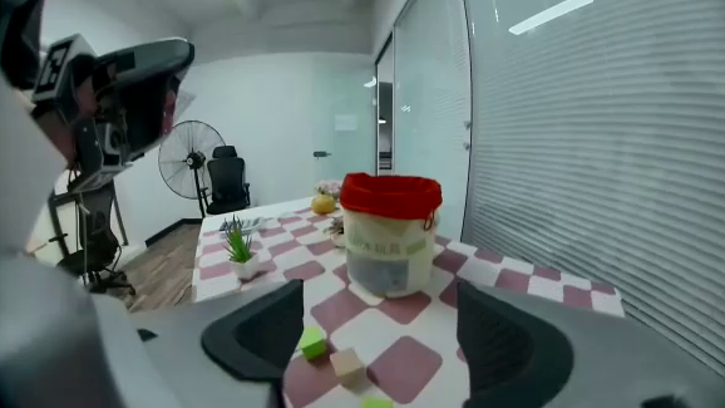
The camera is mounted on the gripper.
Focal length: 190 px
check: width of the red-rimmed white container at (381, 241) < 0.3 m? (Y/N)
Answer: Y
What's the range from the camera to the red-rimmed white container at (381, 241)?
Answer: about 27.4 cm
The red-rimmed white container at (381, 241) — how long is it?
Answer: about 23.8 cm
